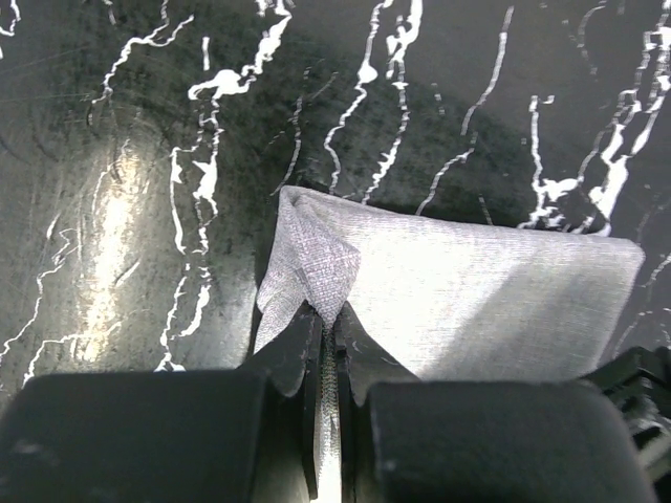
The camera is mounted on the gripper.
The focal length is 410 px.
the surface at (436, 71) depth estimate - 173 mm
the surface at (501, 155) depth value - 191 mm
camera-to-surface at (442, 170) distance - 188 mm
